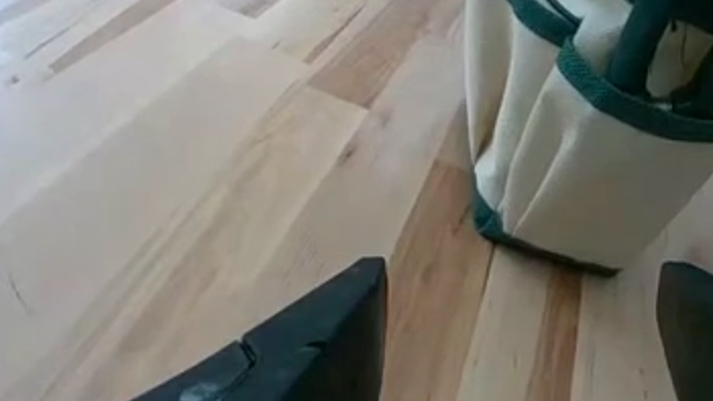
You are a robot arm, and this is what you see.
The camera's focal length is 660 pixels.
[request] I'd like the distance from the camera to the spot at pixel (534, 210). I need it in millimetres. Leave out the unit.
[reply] 280
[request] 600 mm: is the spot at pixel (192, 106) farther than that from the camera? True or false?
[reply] False.
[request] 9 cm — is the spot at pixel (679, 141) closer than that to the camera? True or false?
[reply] False.
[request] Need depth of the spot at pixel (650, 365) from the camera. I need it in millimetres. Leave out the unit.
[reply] 279
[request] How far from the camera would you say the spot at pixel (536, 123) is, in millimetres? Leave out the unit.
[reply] 256
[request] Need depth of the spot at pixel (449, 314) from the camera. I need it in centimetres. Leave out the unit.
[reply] 28.0
